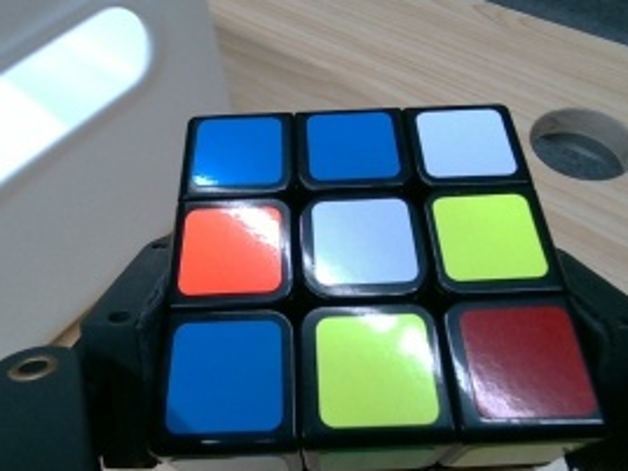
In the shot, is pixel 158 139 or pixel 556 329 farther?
pixel 158 139

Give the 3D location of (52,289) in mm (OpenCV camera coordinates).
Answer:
(-96, 20, 185)

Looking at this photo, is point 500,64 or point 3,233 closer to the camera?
point 3,233

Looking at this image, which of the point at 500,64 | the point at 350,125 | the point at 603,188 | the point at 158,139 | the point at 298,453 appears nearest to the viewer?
the point at 298,453

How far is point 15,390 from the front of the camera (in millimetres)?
62

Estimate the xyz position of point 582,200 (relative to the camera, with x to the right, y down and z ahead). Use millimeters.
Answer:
(122, -16, 233)

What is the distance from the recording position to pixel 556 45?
29.8 cm

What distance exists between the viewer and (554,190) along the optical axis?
23.7 cm

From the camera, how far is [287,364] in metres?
0.069

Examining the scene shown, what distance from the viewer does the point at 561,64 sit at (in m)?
0.289

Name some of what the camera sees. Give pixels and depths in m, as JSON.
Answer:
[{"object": "tabletop", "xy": [584, 141], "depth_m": 0.272}]

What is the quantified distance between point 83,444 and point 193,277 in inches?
1.14

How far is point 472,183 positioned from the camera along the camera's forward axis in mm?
87

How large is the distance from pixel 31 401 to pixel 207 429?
0.021m

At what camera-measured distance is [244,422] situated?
0.065m

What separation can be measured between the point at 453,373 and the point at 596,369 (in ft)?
0.069

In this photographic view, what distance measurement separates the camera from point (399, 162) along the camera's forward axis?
89mm
